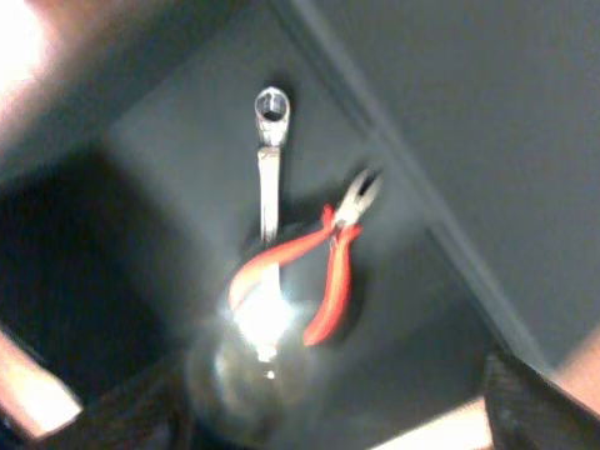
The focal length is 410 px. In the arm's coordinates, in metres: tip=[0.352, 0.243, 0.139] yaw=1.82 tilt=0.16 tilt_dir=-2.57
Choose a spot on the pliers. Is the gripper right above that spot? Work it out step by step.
Pliers: pixel (339, 229)
Spot straight below the gripper: (354, 219)
Offset right in the image ≈ -0.008 m
Offset up in the image ≈ -0.005 m
Image right, in the arm's axes = (cos(yaw), sin(yaw)) = (cos(1.82), sin(1.82)) = (-0.247, 0.969)
Image up, in the arm's axes = (-sin(yaw), cos(yaw)) = (-0.969, -0.247)
Move = offset right × image right + offset up × image up = -0.008 × (-0.247, 0.969) + (-0.005) × (-0.969, -0.247) = (0.007, -0.007) m
Goal = tip + move = (0.352, 0.243) + (0.007, -0.007) = (0.359, 0.236) m
Distance to move = √(0.007² + (-0.007)²) = 0.010 m
Lined up (within 0.02 m)? 0.010 < 0.02, so yes
